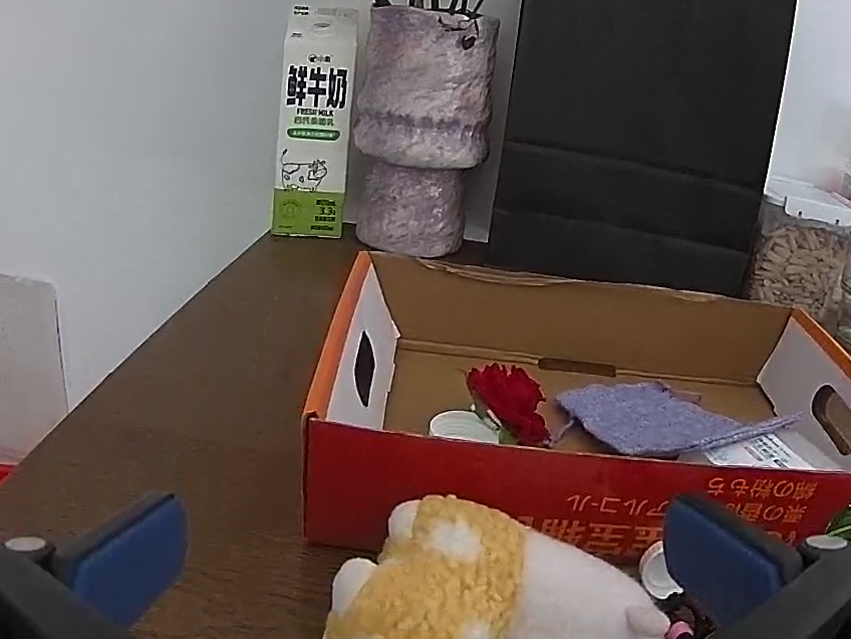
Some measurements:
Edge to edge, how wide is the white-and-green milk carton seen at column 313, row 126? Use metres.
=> 0.072 metres
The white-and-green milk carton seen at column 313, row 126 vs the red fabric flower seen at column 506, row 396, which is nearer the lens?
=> The red fabric flower
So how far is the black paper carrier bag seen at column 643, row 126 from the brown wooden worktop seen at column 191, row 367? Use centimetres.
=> 45.1 centimetres
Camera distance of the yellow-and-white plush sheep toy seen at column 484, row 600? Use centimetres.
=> 25.7 centimetres
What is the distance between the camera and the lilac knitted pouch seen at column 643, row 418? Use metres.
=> 0.469 metres
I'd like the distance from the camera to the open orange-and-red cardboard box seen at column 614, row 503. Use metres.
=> 0.325 metres
